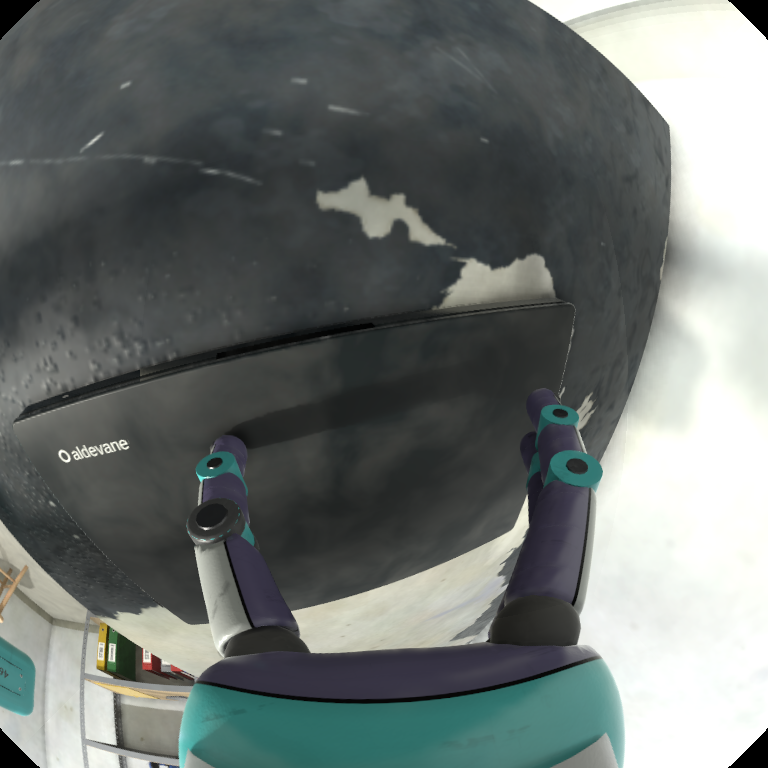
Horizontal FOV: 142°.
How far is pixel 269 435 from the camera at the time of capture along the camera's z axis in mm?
129

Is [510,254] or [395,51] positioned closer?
[395,51]

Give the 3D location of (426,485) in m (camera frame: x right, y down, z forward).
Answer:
(0.026, 0.062, 0.183)

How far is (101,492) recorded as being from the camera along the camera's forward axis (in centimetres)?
10.7

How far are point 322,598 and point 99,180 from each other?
12.00 inches

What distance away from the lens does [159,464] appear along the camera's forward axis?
4.51 inches

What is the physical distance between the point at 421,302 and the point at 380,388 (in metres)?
0.048

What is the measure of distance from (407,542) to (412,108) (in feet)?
0.866

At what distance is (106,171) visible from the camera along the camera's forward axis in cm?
6.8

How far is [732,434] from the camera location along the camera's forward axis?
0.572 ft

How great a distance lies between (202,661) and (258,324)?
495 millimetres

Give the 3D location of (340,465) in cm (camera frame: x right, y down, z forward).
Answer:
(-2.2, 4.1, 15.1)

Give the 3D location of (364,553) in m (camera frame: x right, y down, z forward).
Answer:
(-0.014, 0.119, 0.196)

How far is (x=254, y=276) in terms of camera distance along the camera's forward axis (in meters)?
0.116

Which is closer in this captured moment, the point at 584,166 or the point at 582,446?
the point at 582,446

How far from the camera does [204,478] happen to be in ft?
0.290

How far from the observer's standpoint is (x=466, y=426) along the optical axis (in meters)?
0.171

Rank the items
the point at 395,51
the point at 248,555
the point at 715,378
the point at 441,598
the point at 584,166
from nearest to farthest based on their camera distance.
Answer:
the point at 248,555
the point at 395,51
the point at 584,166
the point at 715,378
the point at 441,598

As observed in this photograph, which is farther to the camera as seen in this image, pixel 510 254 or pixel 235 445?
pixel 510 254

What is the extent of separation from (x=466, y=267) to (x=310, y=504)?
150mm

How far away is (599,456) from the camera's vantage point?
0.333 meters

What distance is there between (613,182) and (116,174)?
0.993 feet

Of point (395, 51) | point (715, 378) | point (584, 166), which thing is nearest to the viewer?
point (395, 51)
